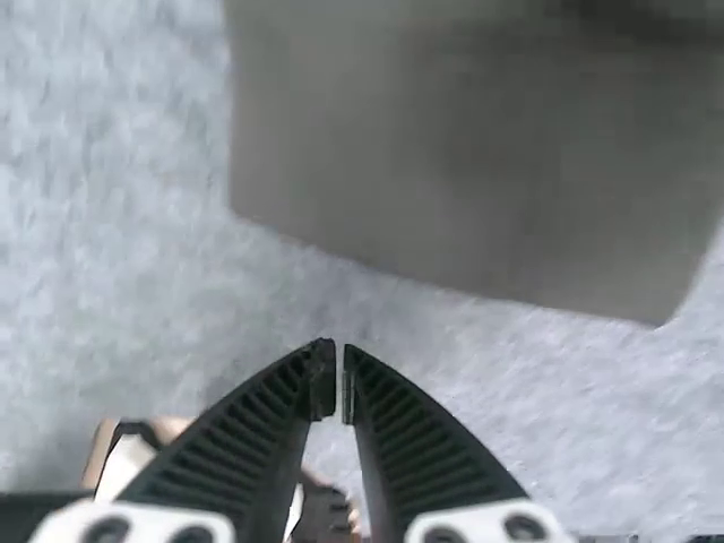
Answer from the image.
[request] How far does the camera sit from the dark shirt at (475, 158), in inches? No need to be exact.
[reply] approximately 8 in
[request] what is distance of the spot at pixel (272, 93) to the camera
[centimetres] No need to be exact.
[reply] approximately 19 cm
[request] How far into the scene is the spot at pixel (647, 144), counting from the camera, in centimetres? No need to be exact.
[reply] approximately 19 cm
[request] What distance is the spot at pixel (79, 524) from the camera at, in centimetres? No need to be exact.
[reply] approximately 7 cm
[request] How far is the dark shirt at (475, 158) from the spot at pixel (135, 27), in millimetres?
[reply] approximately 130 mm
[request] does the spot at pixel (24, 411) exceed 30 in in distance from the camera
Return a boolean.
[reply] false
